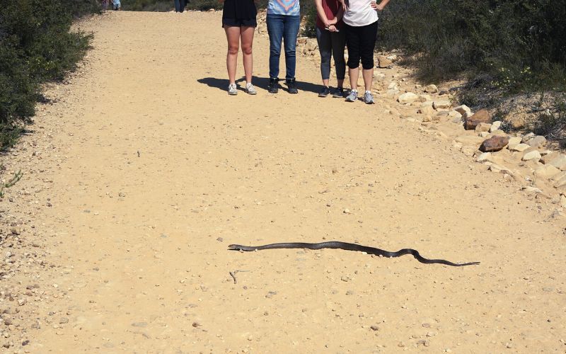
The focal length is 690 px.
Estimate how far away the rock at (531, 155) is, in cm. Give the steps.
Edges: (521, 158), (541, 156)
Physical size ≈ 24.0 cm
Size in pixels = √((541 − 521)² + (158 − 156)²) = 20 px
Distance from the camera = focal length × physical size ÷ size in pixels = 690 × 24.0 ÷ 20 = 828.0 cm
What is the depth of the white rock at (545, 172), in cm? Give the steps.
Edges: (535, 168), (559, 173)
Physical size ≈ 27.5 cm
Size in pixels = √((559 − 535)² + (173 − 168)²) = 25 px
Distance from the camera = focal length × physical size ÷ size in pixels = 690 × 27.5 ÷ 25 = 759.0 cm
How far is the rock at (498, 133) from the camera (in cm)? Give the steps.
Edges: (490, 134), (507, 134)
Physical size ≈ 22.8 cm
Size in pixels = 507 − 490 = 17 px
Distance from the camera = focal length × physical size ÷ size in pixels = 690 × 22.8 ÷ 17 = 925.4 cm
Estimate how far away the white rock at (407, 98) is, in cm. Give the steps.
Edges: (397, 99), (418, 96)
Physical size ≈ 33.7 cm
Size in pixels = √((418 − 397)² + (99 − 96)²) = 21 px
Distance from the camera = focal length × physical size ÷ size in pixels = 690 × 33.7 ÷ 21 = 1107.3 cm
